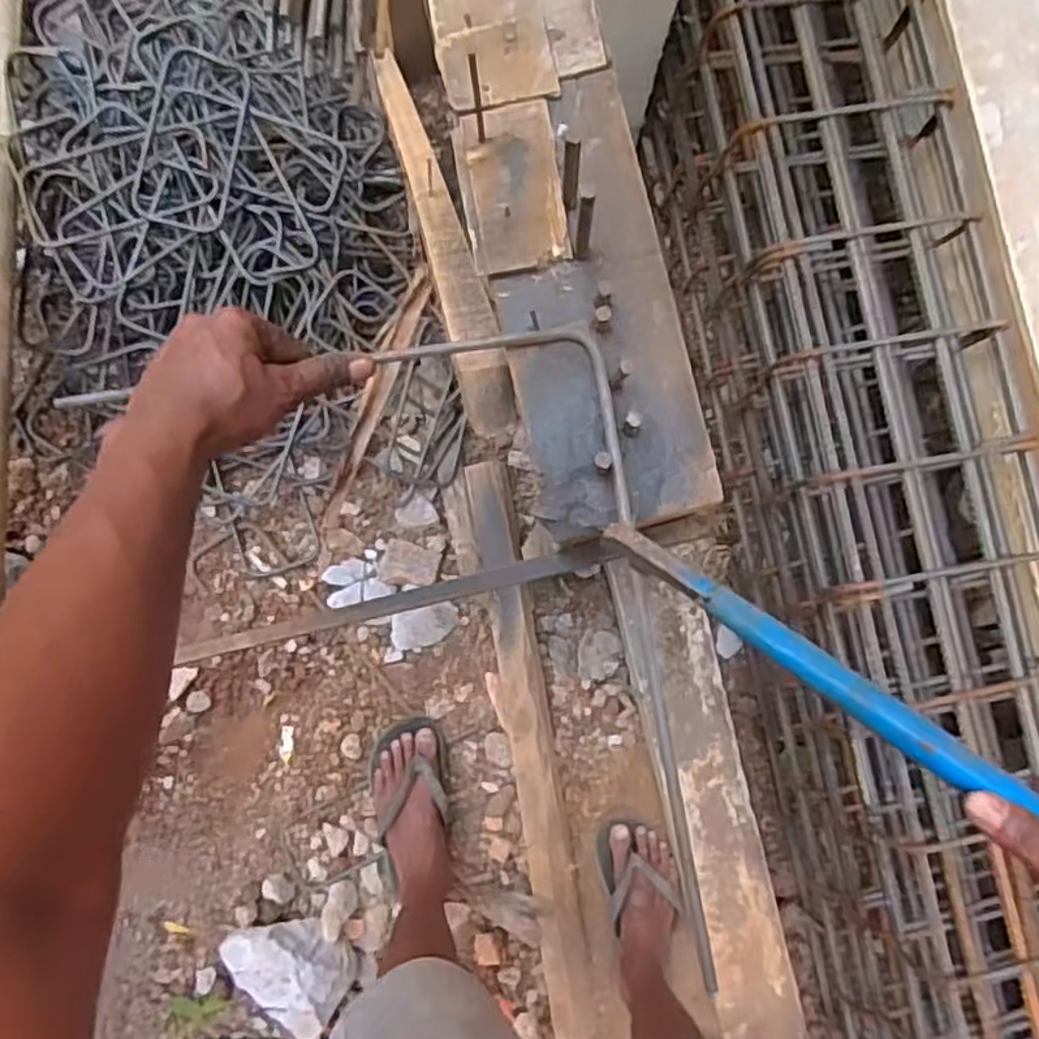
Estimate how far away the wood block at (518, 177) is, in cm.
55.9
